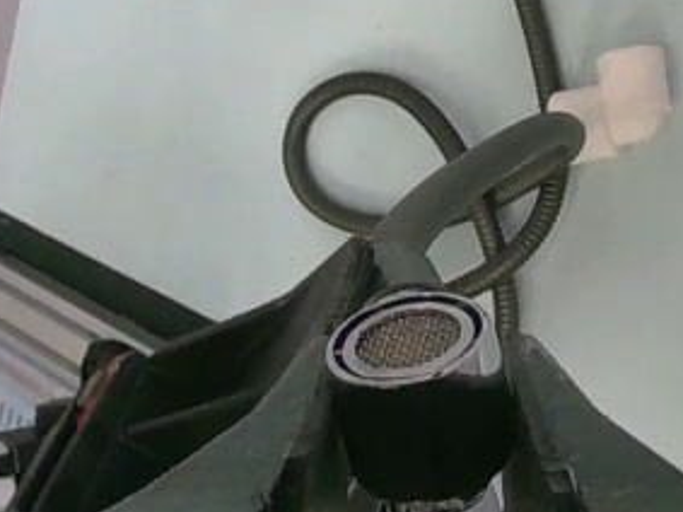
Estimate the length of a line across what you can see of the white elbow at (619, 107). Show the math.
Actual span ≈ 4.5 cm
Edge pixels: (597, 62), (638, 144)
Span in the image = √((638 − 597)² + (144 − 62)²) = 92 px
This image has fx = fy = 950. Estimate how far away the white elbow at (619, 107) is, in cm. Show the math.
Distance from the camera = focal length × actual span / span in the image = 950 × 4.5 / 92 = 46.5 cm
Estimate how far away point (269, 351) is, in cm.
19.5
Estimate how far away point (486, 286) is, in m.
0.513
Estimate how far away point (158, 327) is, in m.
0.661
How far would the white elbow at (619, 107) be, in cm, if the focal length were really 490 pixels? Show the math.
Distance from the camera = focal length × actual span / span in the image = 490 × 4.5 / 92 = 24.0 cm
